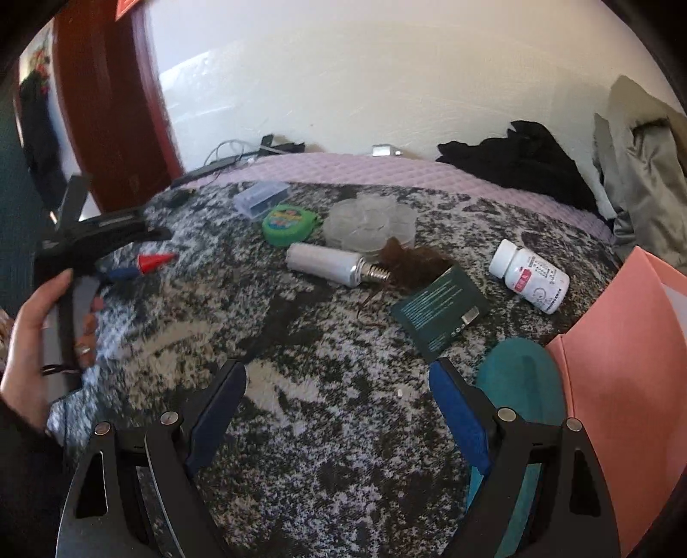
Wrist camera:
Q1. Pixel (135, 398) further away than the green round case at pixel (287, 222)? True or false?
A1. False.

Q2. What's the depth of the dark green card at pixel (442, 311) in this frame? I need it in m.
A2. About 0.205m.

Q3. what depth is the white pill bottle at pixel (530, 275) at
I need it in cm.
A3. About 19.8cm.

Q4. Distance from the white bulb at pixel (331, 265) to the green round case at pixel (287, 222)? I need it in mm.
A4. About 94mm.

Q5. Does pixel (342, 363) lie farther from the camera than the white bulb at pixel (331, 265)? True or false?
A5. False.

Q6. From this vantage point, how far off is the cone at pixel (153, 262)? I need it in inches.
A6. About 10.8in.

